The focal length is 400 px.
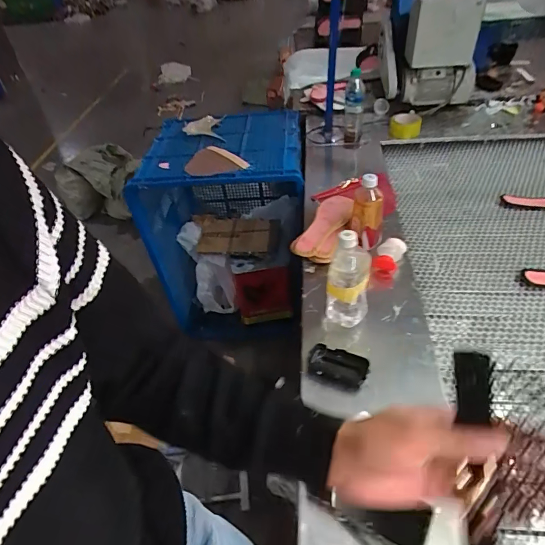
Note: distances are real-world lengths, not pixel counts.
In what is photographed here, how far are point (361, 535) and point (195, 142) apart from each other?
1.22 m

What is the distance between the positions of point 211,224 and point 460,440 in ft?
4.95

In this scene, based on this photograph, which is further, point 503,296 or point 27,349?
point 503,296

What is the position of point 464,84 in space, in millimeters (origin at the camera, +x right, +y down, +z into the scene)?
(656, -645, 1361)

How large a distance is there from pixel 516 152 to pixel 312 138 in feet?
2.23

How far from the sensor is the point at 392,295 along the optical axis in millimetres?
872

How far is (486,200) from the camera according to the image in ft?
3.78

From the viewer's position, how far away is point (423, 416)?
0.30m

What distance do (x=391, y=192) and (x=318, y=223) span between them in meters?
0.33

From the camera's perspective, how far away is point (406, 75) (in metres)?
1.33

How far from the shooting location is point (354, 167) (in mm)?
1292

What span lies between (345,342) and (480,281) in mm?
352

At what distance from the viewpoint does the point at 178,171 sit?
1.23m

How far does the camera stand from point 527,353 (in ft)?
2.50

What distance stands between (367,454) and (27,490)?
0.22 meters

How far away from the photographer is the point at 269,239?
5.161 feet

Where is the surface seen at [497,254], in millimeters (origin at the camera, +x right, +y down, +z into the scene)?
(547, -43, 968)

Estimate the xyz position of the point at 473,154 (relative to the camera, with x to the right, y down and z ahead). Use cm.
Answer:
(66.4, -39.0, 131.5)

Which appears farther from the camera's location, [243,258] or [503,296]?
[243,258]

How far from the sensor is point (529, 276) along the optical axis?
35.23 inches

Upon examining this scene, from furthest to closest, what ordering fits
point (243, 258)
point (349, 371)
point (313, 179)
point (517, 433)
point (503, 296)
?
1. point (243, 258)
2. point (313, 179)
3. point (503, 296)
4. point (349, 371)
5. point (517, 433)

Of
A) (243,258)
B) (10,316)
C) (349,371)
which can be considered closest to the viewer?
(10,316)

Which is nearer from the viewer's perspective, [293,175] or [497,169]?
[293,175]
